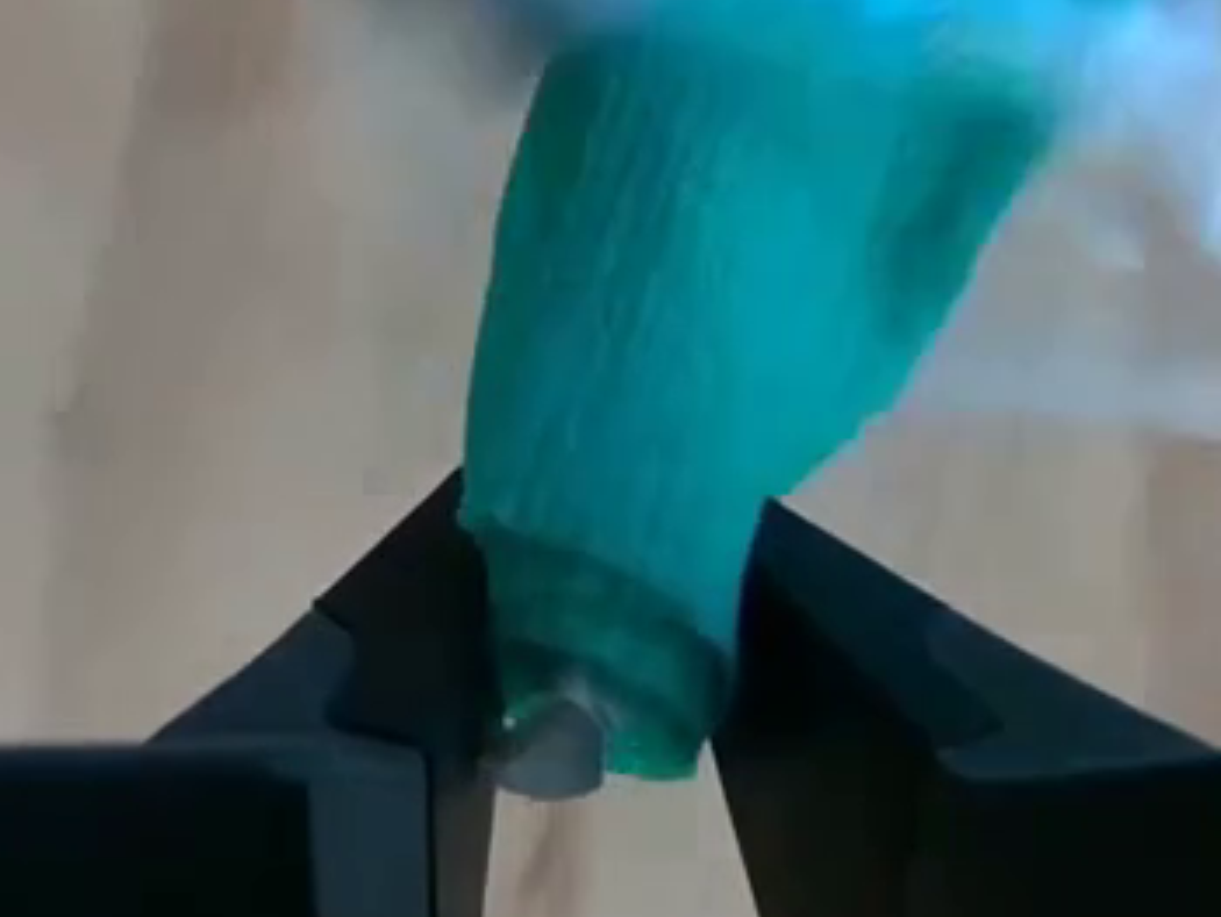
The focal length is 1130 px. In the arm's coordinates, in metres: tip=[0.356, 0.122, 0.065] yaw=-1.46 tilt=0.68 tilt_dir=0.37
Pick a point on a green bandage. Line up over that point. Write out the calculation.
Green bandage: pixel (758, 210)
Spot straight below the gripper: (603, 509)
Error right in the picture: about 0.015 m
Error up in the picture: about 0.017 m
Picture right, in the arm's axes = (cos(yaw), sin(yaw)) = (cos(-1.46), sin(-1.46)) = (0.111, -0.994)
Picture up, in the arm's axes = (-sin(yaw), cos(yaw)) = (0.994, 0.111)
Move = error right * picture right + error up * picture up = 0.015 * (0.111, -0.994) + 0.017 * (0.994, 0.111) = (0.019, -0.013) m
Target = tip + move = (0.356, 0.122) + (0.019, -0.013) = (0.375, 0.109) m
Distance to move = sqrt(0.019^2 + (-0.013)^2) = 0.023 m
Already lined up (within 0.02 m)? 0.023 >= 0.02, so no
